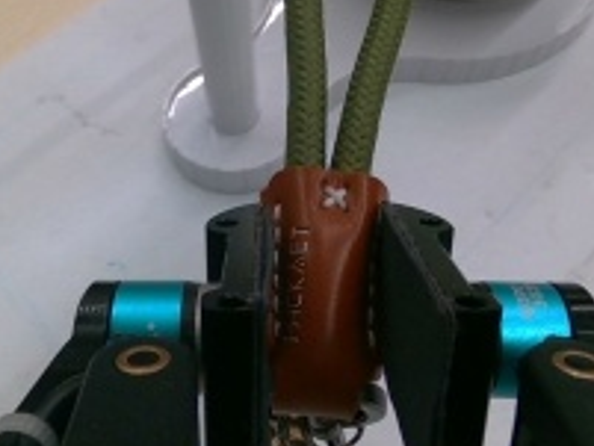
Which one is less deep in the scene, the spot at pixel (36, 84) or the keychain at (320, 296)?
The keychain at (320, 296)
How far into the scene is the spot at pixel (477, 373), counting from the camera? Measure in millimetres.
75 mm
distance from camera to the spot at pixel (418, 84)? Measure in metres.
0.288 m
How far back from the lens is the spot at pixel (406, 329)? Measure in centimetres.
8.6 cm
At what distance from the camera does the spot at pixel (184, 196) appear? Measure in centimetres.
25.9 cm
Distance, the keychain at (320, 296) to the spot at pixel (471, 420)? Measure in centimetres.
2.7 cm
